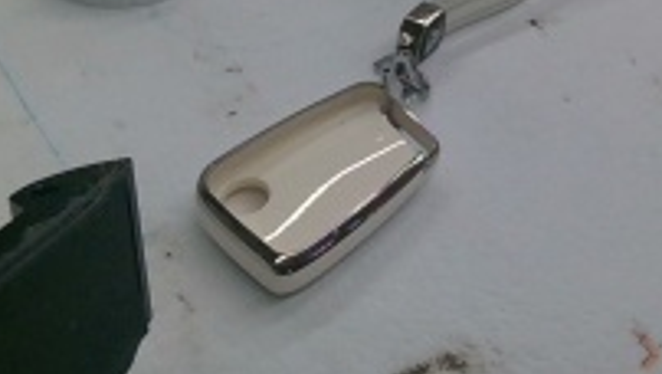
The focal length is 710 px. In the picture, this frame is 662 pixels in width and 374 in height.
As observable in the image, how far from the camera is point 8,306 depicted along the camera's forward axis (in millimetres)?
69

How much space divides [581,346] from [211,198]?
100mm

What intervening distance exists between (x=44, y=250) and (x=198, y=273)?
115 millimetres

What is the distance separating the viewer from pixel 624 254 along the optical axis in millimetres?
192

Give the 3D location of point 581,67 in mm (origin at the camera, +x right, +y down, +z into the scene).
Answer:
(91, -43, 248)

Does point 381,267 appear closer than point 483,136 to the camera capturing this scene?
Yes

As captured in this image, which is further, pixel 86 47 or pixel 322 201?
pixel 86 47

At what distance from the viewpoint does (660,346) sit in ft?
0.57

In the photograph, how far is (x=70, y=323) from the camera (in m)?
0.08

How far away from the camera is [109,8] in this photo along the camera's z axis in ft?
0.87

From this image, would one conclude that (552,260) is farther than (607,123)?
No

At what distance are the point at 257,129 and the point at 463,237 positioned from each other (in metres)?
0.07

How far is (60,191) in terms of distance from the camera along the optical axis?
0.286 ft

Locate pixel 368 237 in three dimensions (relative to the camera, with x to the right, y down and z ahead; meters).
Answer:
(0.011, 0.014, 0.196)

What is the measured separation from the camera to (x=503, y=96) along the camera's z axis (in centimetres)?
23.6

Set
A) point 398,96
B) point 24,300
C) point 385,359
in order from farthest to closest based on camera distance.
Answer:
point 398,96, point 385,359, point 24,300

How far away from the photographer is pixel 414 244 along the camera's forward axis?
195 millimetres

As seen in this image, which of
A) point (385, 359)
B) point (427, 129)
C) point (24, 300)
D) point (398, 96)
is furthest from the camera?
point (398, 96)

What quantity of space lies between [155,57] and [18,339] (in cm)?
18.8

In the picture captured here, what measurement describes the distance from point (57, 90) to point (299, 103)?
0.08 metres

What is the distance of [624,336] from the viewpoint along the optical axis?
0.576 feet

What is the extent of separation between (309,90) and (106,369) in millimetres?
160

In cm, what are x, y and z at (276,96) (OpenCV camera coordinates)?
(-1.7, -2.9, 23.4)
